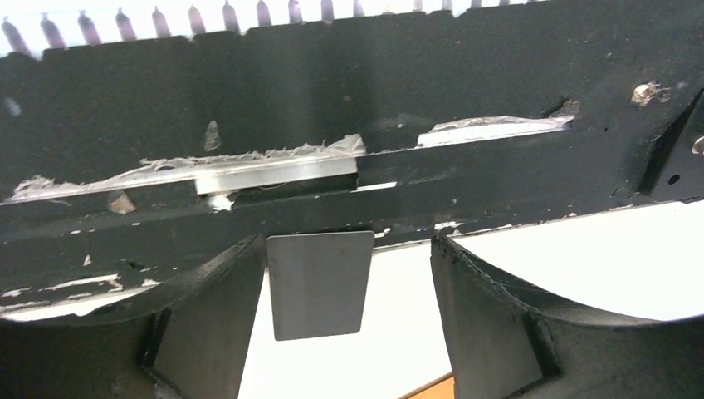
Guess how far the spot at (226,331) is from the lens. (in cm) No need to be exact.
Maybe 10 centimeters.

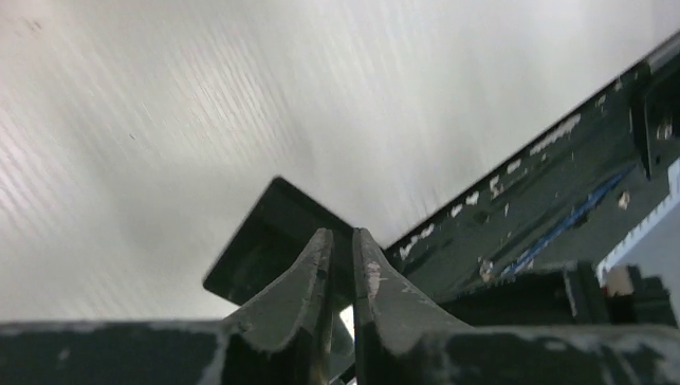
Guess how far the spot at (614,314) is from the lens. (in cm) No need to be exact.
Maybe 14 centimeters.

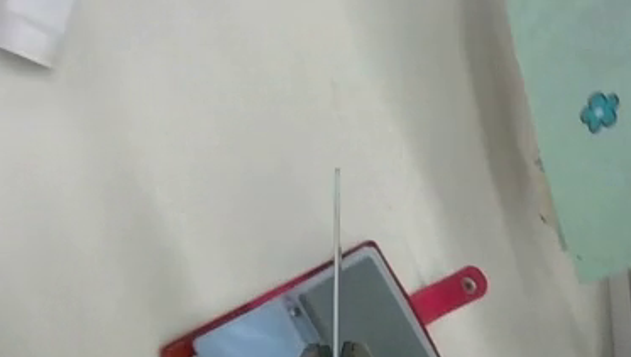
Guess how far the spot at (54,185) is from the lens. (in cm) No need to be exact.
Maybe 35 centimeters.

